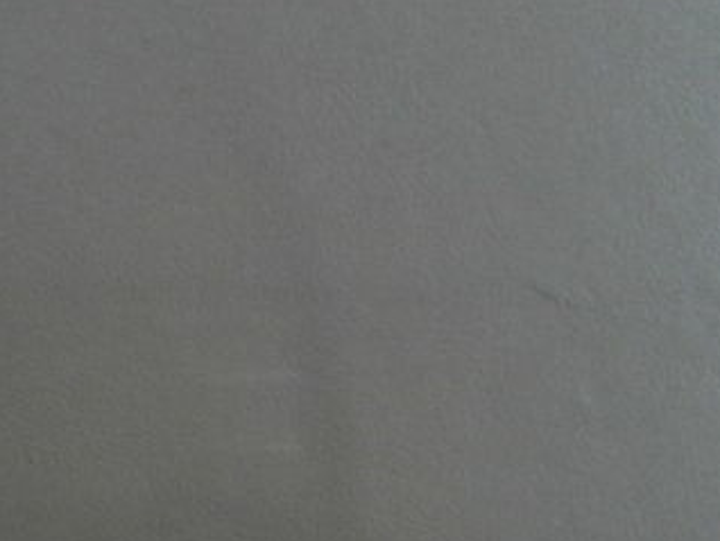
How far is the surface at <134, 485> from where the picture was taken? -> 16.6 centimetres
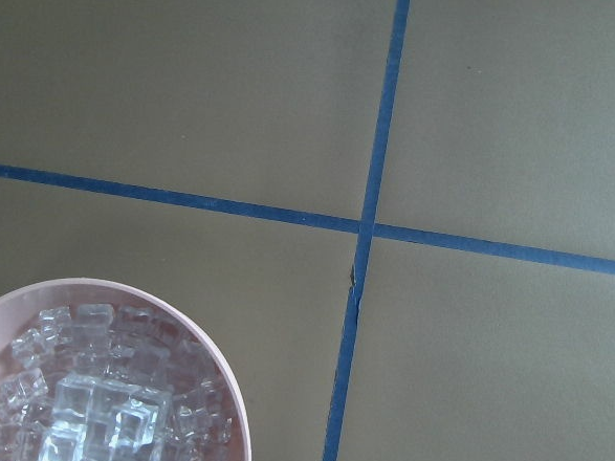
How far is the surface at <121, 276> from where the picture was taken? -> 37.1 centimetres
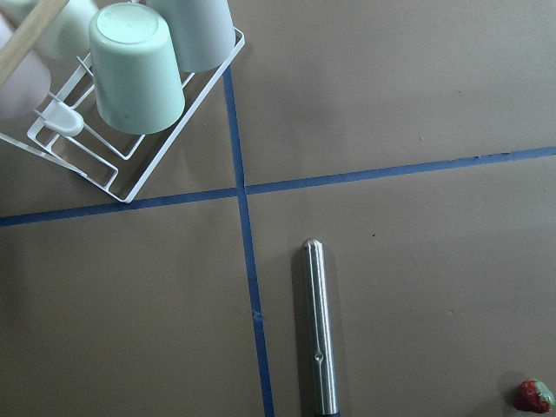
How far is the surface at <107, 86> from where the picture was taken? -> 31.4 centimetres
